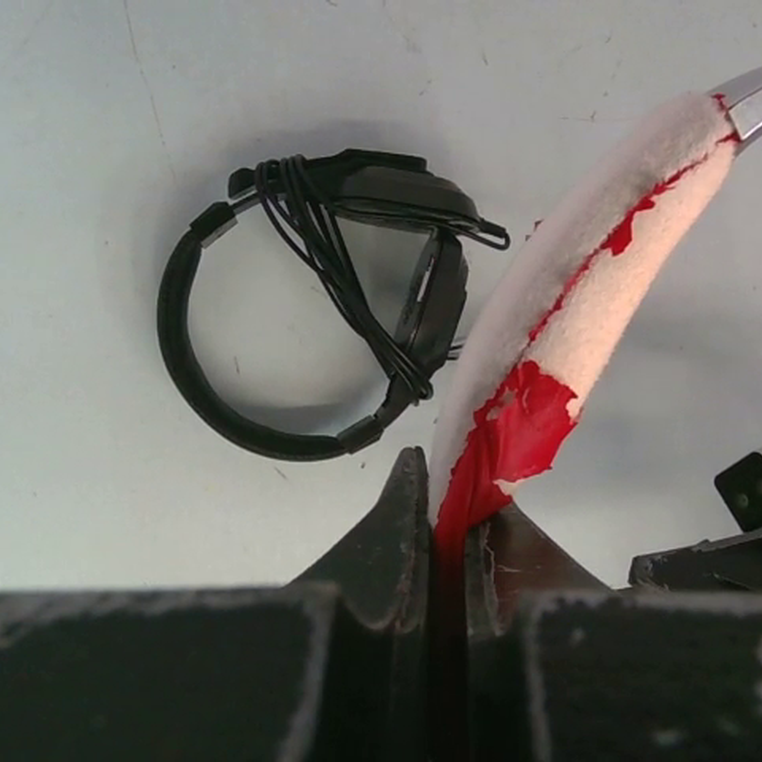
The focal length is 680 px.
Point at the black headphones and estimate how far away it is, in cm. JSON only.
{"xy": [378, 189], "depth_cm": 36.8}
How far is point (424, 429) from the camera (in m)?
0.45
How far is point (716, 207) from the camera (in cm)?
52.9
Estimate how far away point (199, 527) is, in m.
0.40
